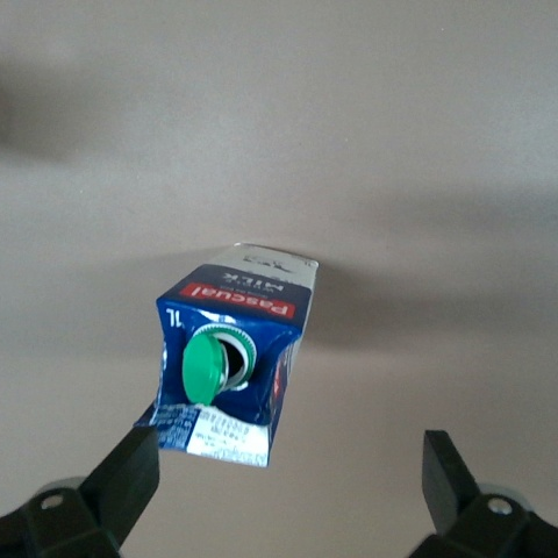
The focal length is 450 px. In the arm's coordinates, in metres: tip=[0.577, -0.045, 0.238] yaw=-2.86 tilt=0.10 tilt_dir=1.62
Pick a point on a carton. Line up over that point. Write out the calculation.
Carton: at (235, 319)
Spot straight below the gripper: (315, 301)
Error right in the picture ≈ -0.030 m
Error up in the picture ≈ 0.036 m (measured in the arm's xy plane; from this camera angle, the point appears below the landing spot)
Picture right, in the arm's axes = (cos(yaw), sin(yaw)) = (cos(-2.86), sin(-2.86)) = (-0.961, -0.278)
Picture up, in the arm's axes = (-sin(yaw), cos(yaw)) = (0.278, -0.961)
Move = error right · picture right + error up · picture up = -0.030 · (-0.961, -0.278) + 0.036 · (0.278, -0.961) = (0.039, -0.026) m
Target = tip + move = (0.577, -0.045) + (0.039, -0.026) = (0.616, -0.071) m
Distance to move = √(0.039² + (-0.026)²) = 0.047 m
Lined up before moving (within 0.02 m)? 0.047 ≥ 0.02, so no
